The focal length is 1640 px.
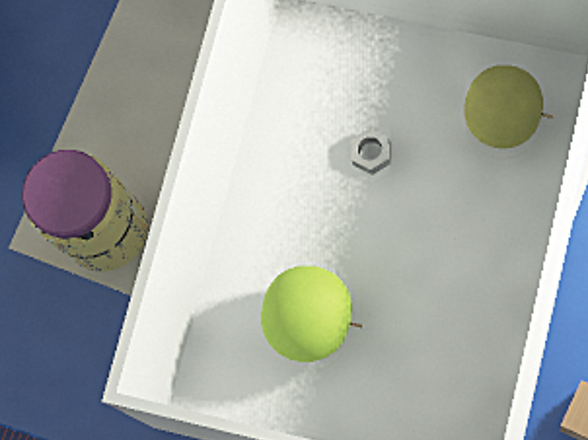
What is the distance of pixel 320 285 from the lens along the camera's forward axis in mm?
1300

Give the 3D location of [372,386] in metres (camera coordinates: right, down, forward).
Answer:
(0.065, 0.137, 1.347)

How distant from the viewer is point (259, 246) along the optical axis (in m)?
1.388

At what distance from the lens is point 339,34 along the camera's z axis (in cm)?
142.4

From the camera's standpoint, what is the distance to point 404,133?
139.4cm

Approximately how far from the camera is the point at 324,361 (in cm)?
135.7

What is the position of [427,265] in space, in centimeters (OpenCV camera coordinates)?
(11.1, 3.8, 136.4)

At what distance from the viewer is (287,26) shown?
143.2 centimetres

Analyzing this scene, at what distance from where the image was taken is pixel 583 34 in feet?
4.393

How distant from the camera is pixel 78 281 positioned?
1409 mm

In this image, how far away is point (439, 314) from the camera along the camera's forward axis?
135.3 centimetres
